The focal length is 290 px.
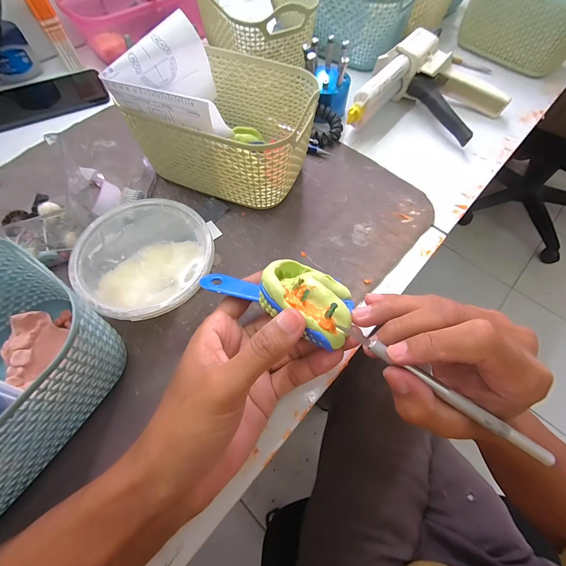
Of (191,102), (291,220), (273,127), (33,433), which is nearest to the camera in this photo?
(33,433)

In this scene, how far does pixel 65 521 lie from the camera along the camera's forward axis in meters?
0.138

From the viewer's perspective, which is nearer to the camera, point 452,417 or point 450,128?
point 452,417

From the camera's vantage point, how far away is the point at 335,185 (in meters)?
0.316

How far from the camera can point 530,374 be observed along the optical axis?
14.1cm

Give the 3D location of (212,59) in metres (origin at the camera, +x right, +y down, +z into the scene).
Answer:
(-0.070, -0.222, 0.288)

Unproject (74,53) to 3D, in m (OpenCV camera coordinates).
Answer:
(-0.285, -0.313, 0.395)

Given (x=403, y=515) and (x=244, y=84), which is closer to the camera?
(x=244, y=84)

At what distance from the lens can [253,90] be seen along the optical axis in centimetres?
30.1

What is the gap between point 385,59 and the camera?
14.06 inches

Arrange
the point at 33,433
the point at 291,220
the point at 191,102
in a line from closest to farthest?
the point at 33,433
the point at 191,102
the point at 291,220

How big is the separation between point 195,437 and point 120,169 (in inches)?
11.87

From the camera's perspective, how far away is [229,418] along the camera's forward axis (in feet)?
0.482

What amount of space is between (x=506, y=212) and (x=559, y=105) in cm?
46.5

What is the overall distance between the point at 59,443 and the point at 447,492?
46.7cm

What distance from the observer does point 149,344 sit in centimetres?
23.1

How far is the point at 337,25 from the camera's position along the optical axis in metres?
0.381

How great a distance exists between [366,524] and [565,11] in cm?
65.7

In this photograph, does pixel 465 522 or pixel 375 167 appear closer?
pixel 375 167

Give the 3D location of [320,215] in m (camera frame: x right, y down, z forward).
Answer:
(0.038, -0.068, 0.294)

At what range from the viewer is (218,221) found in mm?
288

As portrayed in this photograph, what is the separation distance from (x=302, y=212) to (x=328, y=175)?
63 mm

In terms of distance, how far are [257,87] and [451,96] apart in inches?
10.48
